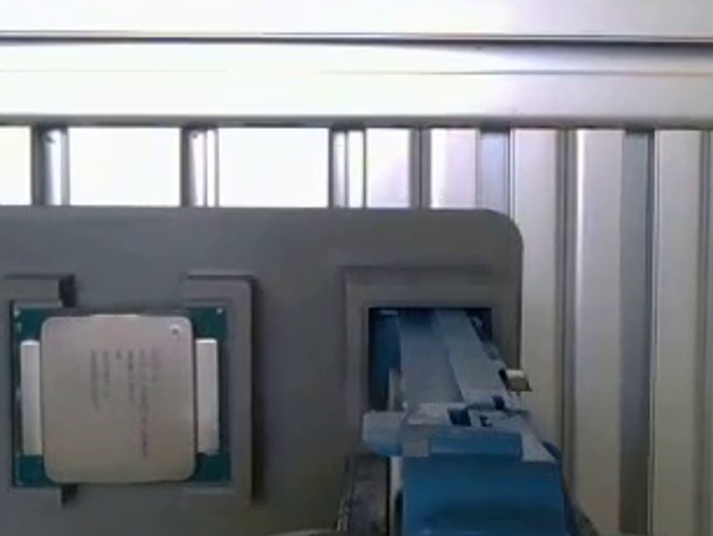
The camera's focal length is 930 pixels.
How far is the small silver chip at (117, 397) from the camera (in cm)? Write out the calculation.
Actual size: about 4.1 cm
Endpoints: (117, 315), (117, 481)
Size in the image = 481 - 315 = 166 px
Depth = focal length * actual size / size in the image = 930 * 4.1 / 166 = 23.0 cm
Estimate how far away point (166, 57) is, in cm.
24.6
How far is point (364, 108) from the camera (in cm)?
24.9
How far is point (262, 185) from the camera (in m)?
0.25
